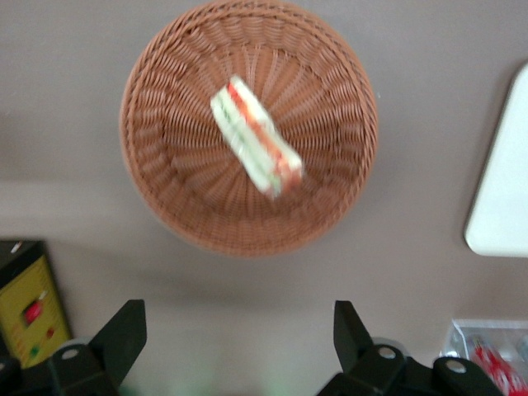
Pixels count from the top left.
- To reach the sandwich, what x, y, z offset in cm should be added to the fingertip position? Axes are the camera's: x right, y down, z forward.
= (0.2, -11.8, 15.7)
